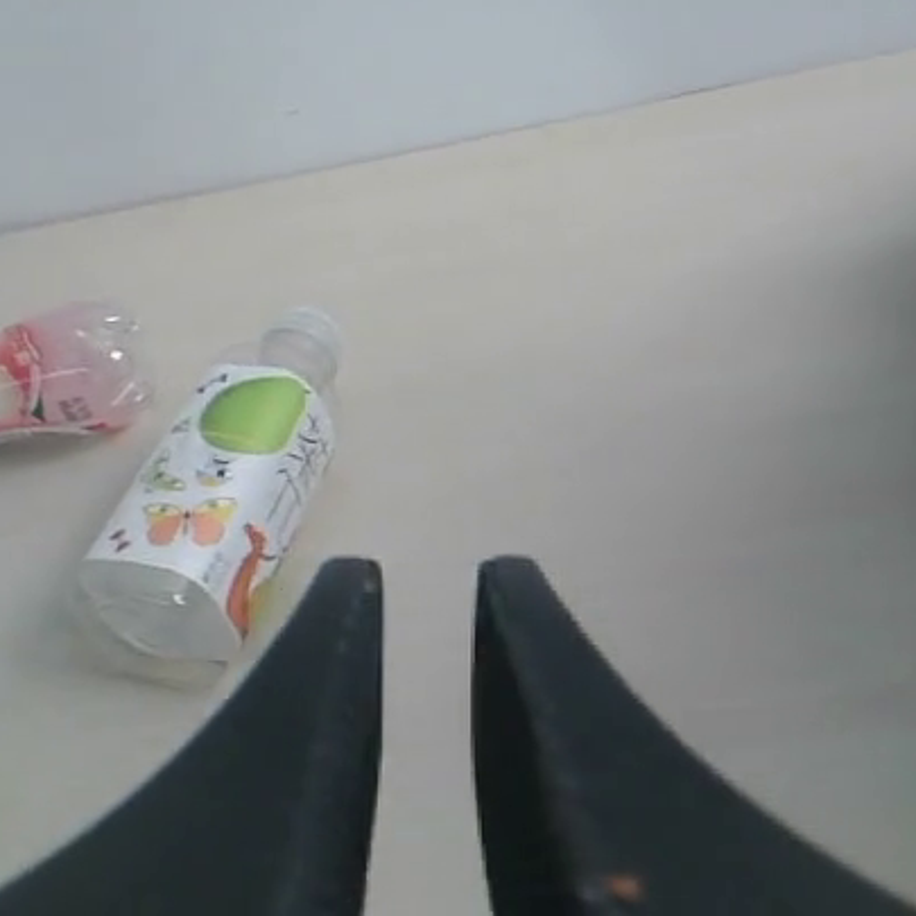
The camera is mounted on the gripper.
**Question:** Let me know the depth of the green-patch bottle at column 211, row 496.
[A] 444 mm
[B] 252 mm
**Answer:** A

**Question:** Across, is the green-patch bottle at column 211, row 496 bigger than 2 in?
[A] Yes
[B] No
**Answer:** A

